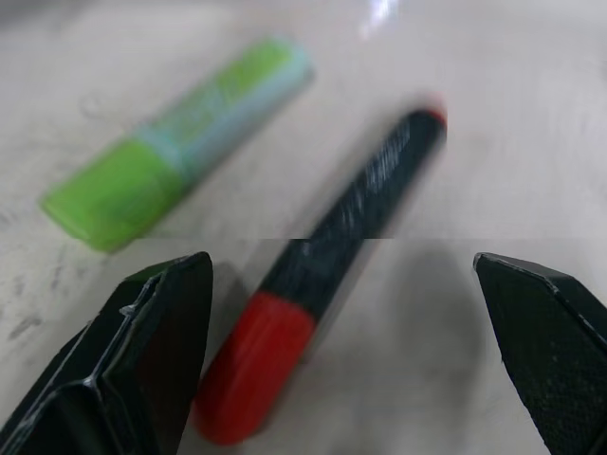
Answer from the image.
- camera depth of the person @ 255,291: Not in view
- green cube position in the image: No green cube visible
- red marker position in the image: 317,285
